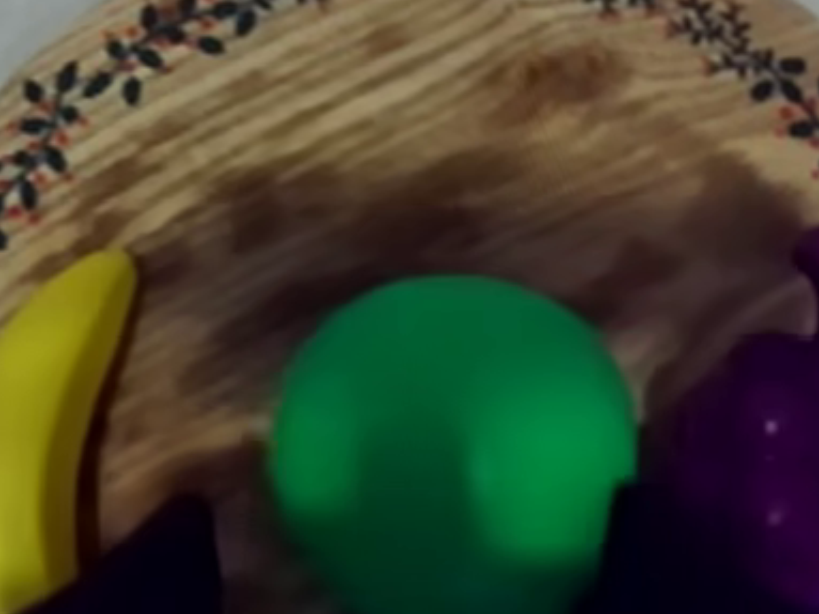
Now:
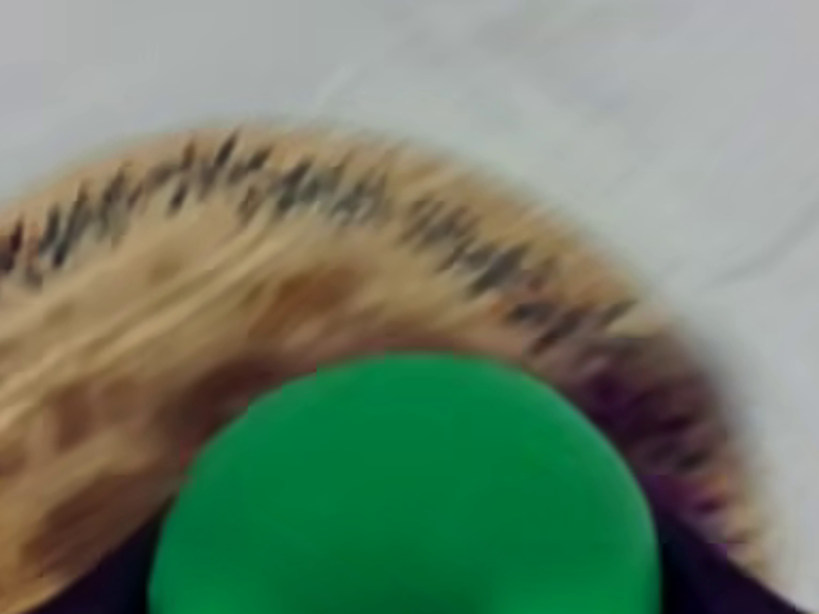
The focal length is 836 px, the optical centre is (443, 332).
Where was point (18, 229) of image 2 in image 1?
out of view
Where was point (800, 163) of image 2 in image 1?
out of view
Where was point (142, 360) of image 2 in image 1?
[351, 145]
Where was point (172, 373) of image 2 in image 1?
[390, 162]
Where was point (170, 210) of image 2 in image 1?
out of view
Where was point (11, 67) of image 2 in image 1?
out of view
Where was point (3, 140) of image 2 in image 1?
out of view
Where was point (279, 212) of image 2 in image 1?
out of view
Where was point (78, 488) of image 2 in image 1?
[259, 301]
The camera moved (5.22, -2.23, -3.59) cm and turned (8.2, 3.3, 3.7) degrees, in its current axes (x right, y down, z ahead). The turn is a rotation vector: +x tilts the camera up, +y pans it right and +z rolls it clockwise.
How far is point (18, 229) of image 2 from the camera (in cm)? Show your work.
In image 1: out of view, so can't triangulate
Estimated depth ~ 23.3 cm
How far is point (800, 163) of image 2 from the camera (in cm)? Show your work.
In image 1: out of view, so can't triangulate
Estimated depth ~ 25.7 cm
